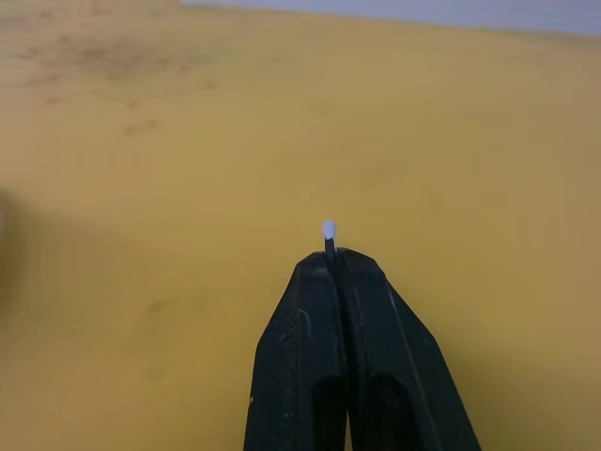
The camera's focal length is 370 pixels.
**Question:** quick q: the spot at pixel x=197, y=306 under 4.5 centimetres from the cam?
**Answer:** No

